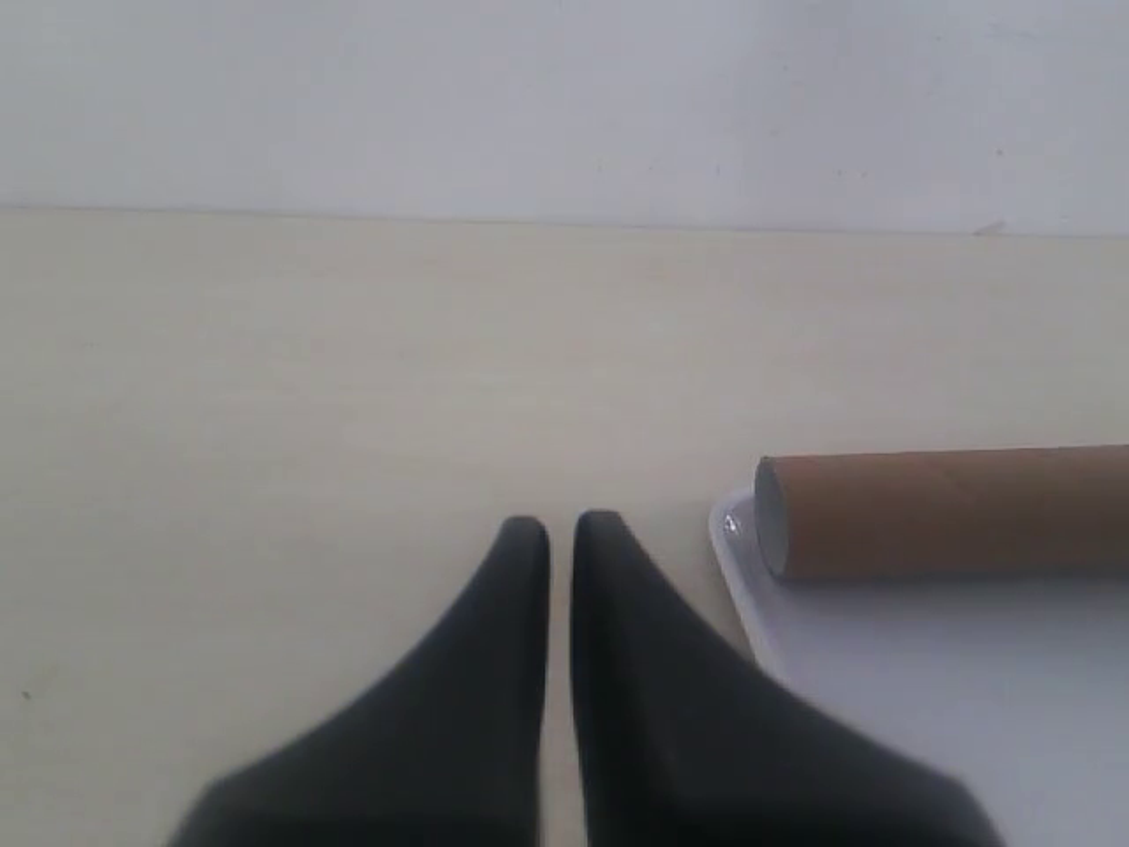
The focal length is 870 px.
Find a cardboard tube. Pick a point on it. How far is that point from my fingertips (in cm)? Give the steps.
Where the fingertips would meet: at (573, 615), depth ~ 12.0 cm
Cardboard tube: at (1009, 512), depth ~ 31.8 cm
Forward = object depth - fingertip depth = 31.8 - 12.0 = 19.8 cm
Right of the fingertips ~ 16.1 cm
Down from the fingertips ~ 1.5 cm
Total distance = sqrt(forward**2 + right**2 + down**2) = sqrt(19.8**2 + 16.1**2 + 1.5**2) = 25.6 cm
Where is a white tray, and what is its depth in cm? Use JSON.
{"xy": [994, 680], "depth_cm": 31.3}
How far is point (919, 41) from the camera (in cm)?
60.2
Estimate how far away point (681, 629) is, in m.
0.09
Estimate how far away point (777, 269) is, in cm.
61.6
